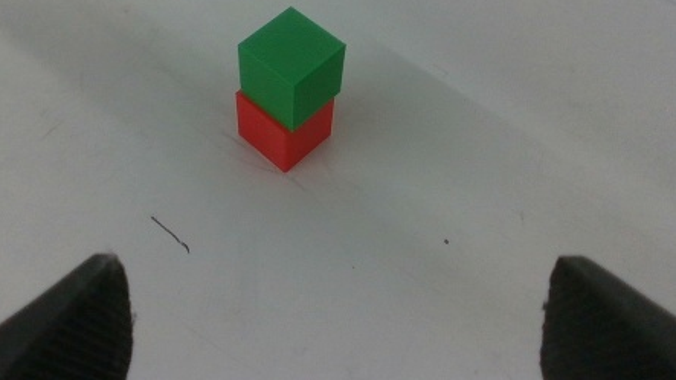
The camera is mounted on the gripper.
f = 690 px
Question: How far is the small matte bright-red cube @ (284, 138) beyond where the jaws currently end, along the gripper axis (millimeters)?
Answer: 339

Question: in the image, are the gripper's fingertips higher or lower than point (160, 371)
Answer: higher

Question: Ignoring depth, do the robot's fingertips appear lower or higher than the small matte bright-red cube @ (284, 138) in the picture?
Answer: lower

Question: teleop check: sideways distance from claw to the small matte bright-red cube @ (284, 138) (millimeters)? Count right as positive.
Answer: -21

